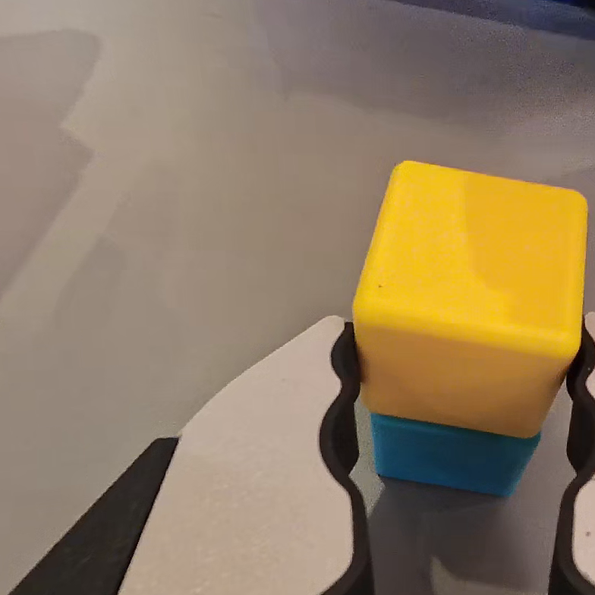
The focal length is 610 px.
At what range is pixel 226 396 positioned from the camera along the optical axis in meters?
0.106

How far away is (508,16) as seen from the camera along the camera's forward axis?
1.029 ft

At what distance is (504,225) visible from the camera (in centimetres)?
11.7

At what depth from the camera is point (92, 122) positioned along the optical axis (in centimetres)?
28.4

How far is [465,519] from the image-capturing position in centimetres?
16.2

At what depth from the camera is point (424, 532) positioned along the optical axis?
162 mm

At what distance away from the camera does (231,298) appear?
221 millimetres

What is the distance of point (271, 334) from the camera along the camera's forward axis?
0.211 metres

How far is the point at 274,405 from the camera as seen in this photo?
0.101m
